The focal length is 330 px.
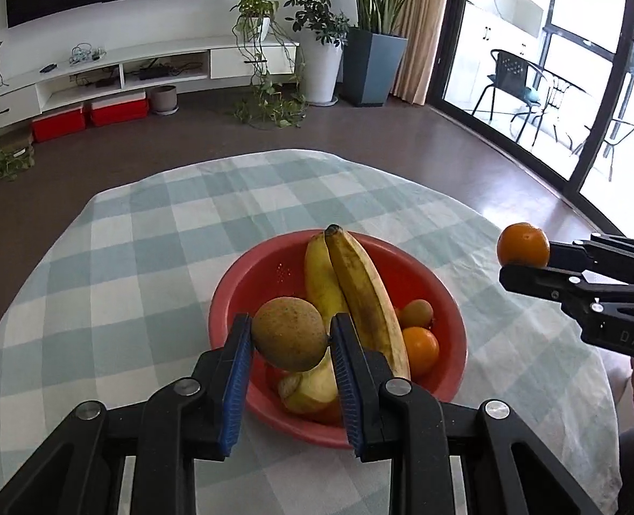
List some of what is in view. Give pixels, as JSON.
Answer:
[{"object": "glass doors", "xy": [598, 56]}]

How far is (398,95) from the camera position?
2.396 meters

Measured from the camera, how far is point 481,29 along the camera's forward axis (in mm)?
2098

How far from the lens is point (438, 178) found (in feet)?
5.167

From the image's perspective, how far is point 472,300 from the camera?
343 mm

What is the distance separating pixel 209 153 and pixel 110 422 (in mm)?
1529

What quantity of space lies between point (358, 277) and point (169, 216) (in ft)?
0.846

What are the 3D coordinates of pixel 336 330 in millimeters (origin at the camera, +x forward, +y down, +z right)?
(111, 25, 7)

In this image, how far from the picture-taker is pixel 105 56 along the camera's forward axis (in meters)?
1.294

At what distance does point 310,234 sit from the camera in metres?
0.302

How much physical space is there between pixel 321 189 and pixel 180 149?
4.058 feet

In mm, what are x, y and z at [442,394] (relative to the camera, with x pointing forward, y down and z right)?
(200, 92, 86)

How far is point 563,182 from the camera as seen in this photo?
1699mm

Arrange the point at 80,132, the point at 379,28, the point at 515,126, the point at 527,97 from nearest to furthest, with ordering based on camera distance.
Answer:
1. the point at 80,132
2. the point at 379,28
3. the point at 527,97
4. the point at 515,126

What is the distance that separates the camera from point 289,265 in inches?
11.71

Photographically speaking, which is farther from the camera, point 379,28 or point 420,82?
point 420,82

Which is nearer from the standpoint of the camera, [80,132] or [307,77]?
[80,132]

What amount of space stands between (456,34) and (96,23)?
8.366 ft
